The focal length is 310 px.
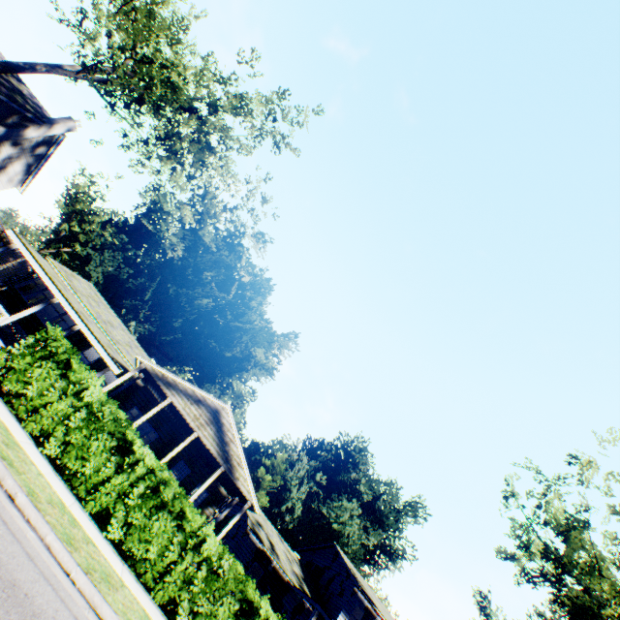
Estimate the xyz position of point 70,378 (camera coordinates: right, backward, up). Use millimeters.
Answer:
(-6260, -8094, -1783)

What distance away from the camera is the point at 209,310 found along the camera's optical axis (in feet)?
170

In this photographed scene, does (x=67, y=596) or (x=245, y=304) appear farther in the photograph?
(x=245, y=304)

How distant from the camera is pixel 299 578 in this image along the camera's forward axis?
81.1 feet

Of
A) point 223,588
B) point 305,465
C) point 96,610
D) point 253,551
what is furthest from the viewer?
point 305,465

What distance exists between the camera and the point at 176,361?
53.9 meters

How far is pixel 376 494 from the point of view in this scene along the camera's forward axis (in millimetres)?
51219

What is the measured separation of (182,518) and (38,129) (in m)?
31.6

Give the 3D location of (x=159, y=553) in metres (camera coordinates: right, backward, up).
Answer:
(-3.70, -7.61, -5.98)

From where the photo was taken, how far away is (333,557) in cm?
3009

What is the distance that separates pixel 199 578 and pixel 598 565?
25613mm

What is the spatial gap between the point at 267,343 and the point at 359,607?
37.6 meters

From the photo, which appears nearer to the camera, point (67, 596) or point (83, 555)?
point (67, 596)

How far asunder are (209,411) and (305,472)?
35.0 metres

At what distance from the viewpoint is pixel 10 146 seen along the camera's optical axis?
24.9 m

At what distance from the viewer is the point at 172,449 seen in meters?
21.4

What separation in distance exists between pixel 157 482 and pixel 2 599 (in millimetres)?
5746

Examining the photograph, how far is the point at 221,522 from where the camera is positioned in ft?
93.0

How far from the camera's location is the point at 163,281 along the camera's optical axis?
50.4 meters

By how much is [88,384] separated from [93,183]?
151ft

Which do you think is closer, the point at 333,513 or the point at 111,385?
the point at 111,385

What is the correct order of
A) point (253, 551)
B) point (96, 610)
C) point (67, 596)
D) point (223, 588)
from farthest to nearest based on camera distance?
point (253, 551)
point (223, 588)
point (96, 610)
point (67, 596)

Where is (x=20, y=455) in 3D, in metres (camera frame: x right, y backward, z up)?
(-5.32, -5.71, -2.68)
